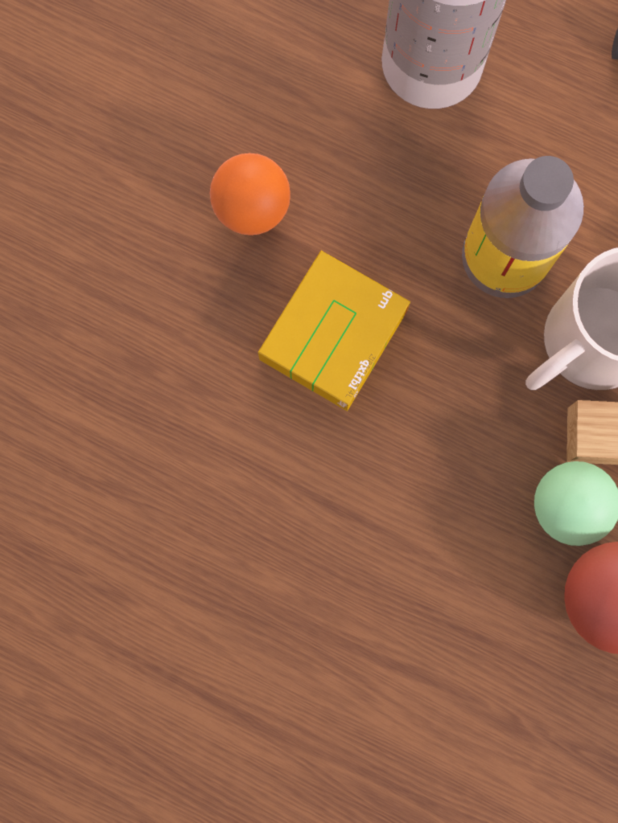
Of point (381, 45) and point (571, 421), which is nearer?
point (571, 421)

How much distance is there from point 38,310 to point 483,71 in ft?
1.224

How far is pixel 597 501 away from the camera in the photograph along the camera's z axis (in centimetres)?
75.8

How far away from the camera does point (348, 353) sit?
0.803 meters

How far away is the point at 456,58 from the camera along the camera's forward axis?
2.572ft

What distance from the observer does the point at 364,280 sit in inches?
31.97

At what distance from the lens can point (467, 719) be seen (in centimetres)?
79.0

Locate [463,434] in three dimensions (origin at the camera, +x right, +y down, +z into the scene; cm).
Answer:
(10.9, 1.6, 82.2)

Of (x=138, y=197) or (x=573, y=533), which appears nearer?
(x=573, y=533)

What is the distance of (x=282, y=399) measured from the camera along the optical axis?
0.826m

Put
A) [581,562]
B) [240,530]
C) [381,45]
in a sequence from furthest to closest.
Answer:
[381,45] → [240,530] → [581,562]

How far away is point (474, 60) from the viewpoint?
31.50 inches

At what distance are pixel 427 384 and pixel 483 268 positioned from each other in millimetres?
92

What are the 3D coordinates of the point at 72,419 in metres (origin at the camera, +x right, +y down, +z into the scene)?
(-0.168, 0.005, 0.824)

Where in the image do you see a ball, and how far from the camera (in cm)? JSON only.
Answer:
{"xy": [577, 503], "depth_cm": 75.8}

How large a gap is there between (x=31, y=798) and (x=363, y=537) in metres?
0.284

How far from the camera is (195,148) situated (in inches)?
33.74

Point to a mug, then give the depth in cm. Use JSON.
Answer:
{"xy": [573, 335], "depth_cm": 75.7}

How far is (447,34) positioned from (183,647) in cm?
44.4
